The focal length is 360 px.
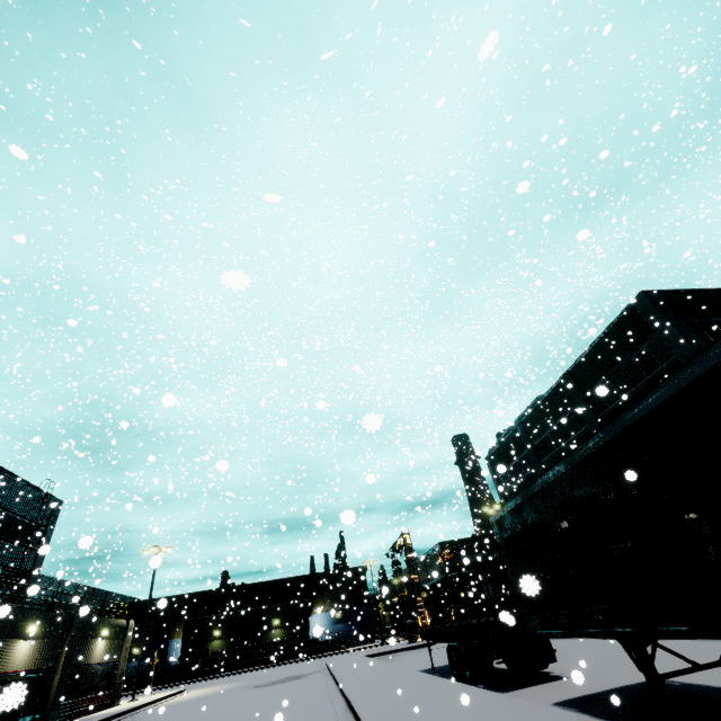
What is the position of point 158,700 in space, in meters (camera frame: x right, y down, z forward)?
(-13.56, 22.77, 24.17)

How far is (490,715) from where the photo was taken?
6.04m

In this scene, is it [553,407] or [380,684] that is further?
[553,407]

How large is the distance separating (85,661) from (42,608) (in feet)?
22.4

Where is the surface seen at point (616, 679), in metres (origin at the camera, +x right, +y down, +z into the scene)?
(6.48, 8.08, 9.12)

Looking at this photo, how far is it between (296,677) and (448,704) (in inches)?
889

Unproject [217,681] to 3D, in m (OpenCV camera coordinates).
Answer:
(-14.73, 33.12, 37.25)

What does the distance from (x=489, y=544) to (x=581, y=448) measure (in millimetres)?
60358

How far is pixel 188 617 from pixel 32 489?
40.2 m

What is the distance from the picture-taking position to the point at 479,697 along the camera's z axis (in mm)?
7477

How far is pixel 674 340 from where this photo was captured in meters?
19.7

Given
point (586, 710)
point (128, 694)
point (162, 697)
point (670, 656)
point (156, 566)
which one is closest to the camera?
point (156, 566)

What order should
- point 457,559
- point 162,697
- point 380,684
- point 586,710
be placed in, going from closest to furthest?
point 586,710
point 380,684
point 162,697
point 457,559

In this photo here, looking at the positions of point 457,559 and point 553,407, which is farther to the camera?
point 457,559

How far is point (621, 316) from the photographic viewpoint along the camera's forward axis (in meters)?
23.0

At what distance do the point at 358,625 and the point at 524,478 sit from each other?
1689 inches

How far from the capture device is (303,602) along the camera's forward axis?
52375 mm

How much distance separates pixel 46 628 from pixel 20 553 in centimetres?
1305

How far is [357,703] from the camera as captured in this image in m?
9.12

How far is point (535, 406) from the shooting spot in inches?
1249

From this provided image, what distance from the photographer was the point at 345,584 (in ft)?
202

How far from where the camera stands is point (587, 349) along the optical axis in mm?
25594

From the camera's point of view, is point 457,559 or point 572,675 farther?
point 457,559
